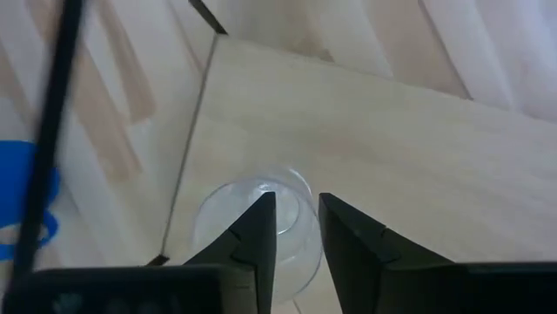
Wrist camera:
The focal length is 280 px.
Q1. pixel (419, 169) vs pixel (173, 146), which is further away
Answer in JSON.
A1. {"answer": "pixel (173, 146)"}

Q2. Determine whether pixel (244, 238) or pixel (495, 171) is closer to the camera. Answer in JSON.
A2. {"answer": "pixel (244, 238)"}

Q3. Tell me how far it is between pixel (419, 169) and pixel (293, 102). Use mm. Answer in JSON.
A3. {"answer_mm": 113}

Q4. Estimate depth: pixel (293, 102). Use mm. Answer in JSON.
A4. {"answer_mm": 230}

